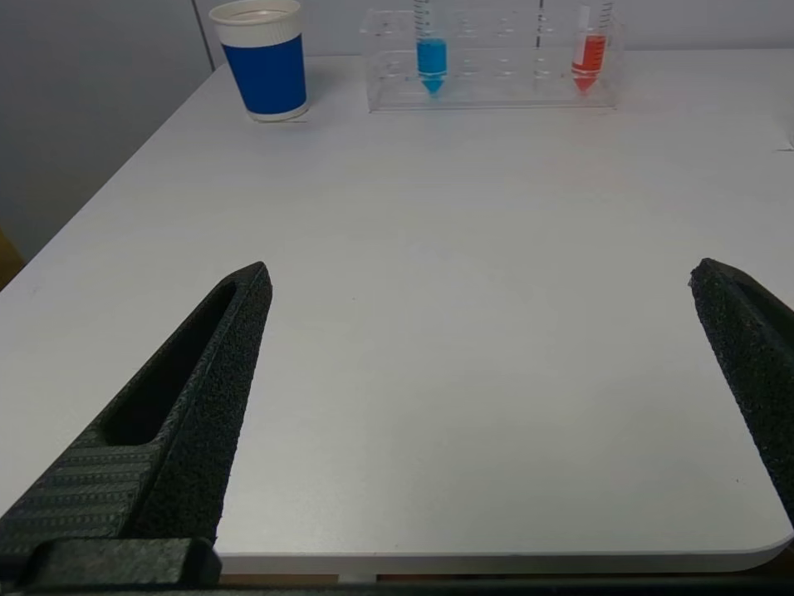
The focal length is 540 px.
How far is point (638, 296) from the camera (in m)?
0.311
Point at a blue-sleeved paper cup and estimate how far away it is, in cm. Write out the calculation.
Position in the image: (257, 23)
Opposite edges: (228, 62), (302, 56)
Size in pixels = sqrt((302 - 228)**2 + (62 - 56)**2) = 74 px
Real size ~ 6.4 cm
Distance = focal length * real size / size in pixels = 540 * 6.4 / 74 = 46.7 cm
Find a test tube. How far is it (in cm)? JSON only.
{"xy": [585, 77], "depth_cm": 51.3}
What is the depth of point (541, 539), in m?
0.206
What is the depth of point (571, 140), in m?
0.466
